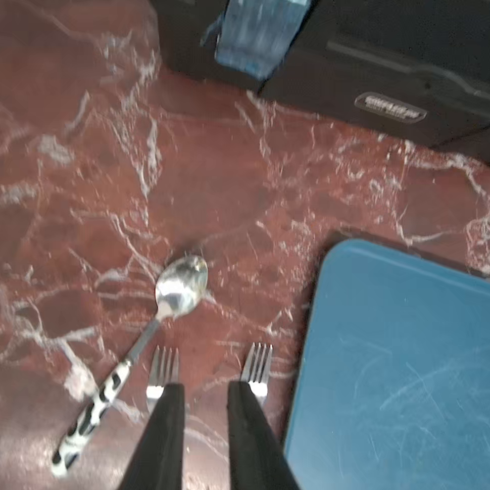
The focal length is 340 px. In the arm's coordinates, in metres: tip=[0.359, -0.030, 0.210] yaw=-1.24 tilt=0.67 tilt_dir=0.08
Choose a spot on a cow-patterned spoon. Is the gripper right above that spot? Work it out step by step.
Cow-patterned spoon: at (181, 285)
Going straight down, the gripper lands at: (162, 314)
Offset right in the image ≈ 0.014 m
Offset up in the image ≈ 0.020 m
Image right, in the arm's axes = (cos(yaw), sin(yaw)) = (cos(-1.24), sin(-1.24)) = (0.325, -0.946)
Image up, in the arm's axes = (-sin(yaw), cos(yaw)) = (0.946, 0.325)
Move = offset right * image right + offset up * image up = 0.014 * (0.325, -0.946) + 0.020 * (0.946, 0.325) = (0.023, -0.007) m
New position = tip + move = (0.359, -0.030) + (0.023, -0.007) = (0.382, -0.037) m
Length of the move = sqrt(0.023^2 + (-0.007)^2) = 0.024 m
Lined up (within 0.02 m)? 0.024 >= 0.02, so no
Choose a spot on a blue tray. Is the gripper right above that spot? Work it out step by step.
Blue tray: at (470, 397)
Going straight down, the gripper lands at: (162, 314)
Offset right in the image ≈ 0.277 m
Offset up in the image ≈ -0.076 m
Image right, in the arm's axes = (cos(yaw), sin(yaw)) = (cos(-1.24), sin(-1.24)) = (0.325, -0.946)
Image up, in the arm's axes = (-sin(yaw), cos(yaw)) = (0.946, 0.325)
Move = offset right * image right + offset up * image up = 0.277 * (0.325, -0.946) + (-0.076) * (0.946, 0.325) = (0.018, -0.287) m
New position = tip + move = (0.359, -0.030) + (0.018, -0.287) = (0.377, -0.317) m
Length of the move = sqrt(0.018^2 + (-0.287)^2) = 0.288 m
Lined up (within 0.02 m)? 0.288 >= 0.02, so no
